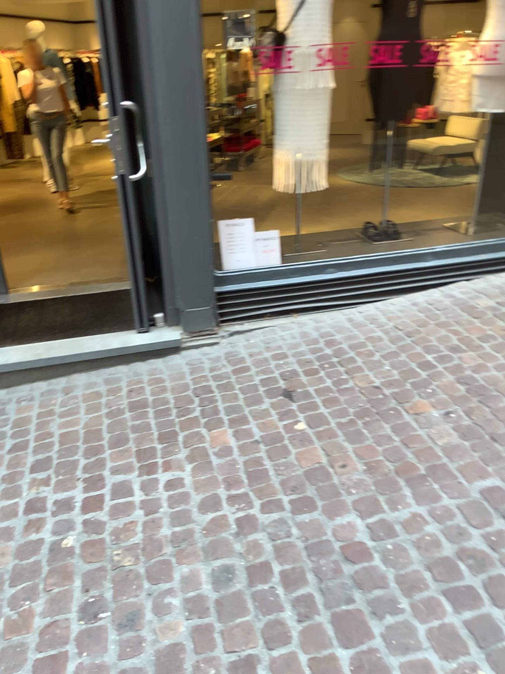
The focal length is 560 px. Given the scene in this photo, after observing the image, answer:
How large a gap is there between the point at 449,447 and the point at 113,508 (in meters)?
1.36

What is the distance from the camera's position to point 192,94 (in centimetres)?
276

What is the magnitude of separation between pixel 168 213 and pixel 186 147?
1.16 feet

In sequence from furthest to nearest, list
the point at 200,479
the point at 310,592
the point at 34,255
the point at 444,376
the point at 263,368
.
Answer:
1. the point at 34,255
2. the point at 263,368
3. the point at 444,376
4. the point at 200,479
5. the point at 310,592

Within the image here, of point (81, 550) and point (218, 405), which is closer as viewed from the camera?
point (81, 550)

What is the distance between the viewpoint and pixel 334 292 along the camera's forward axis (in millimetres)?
3537

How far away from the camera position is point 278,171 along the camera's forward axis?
11.3 feet

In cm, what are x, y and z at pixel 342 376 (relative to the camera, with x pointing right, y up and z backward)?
(46, -24, -282)

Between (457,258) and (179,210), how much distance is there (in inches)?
76.1

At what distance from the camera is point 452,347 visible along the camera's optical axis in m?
2.91

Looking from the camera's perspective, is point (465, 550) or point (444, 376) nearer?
point (465, 550)

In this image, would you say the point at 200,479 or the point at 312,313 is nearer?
the point at 200,479

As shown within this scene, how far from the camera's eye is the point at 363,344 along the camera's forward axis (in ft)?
10.1

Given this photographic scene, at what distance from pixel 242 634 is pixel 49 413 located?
1.56 metres

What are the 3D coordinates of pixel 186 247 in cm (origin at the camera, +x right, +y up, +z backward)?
(-36, 45, -307)

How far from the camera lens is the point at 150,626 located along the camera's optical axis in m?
1.70

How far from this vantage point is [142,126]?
9.33 feet

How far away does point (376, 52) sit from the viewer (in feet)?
10.9

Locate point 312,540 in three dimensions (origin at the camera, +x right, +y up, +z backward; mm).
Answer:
(213, -727, -1929)

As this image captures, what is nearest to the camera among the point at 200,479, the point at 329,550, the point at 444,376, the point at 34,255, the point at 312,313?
the point at 329,550

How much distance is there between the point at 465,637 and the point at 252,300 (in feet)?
7.27

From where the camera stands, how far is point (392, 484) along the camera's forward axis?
6.95 ft

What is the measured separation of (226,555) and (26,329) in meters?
2.07
